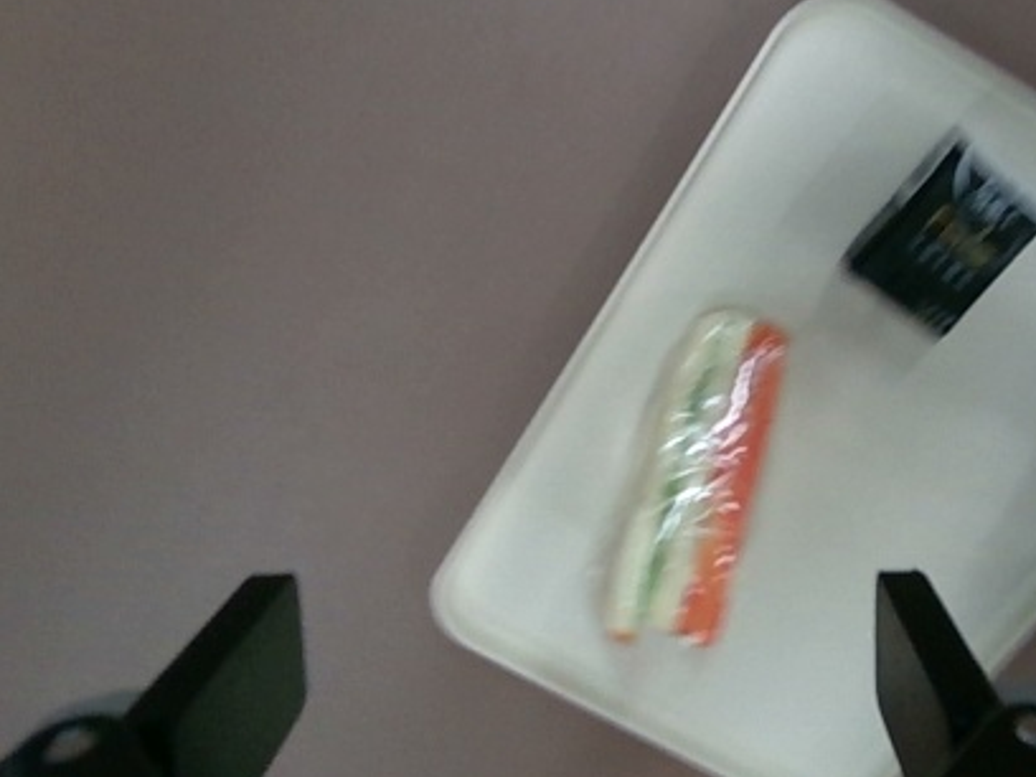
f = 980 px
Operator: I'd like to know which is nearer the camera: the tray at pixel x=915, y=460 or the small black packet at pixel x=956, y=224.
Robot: the small black packet
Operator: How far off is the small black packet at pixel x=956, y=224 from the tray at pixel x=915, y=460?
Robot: around 0.128 m
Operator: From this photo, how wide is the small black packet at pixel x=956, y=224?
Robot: around 0.066 m
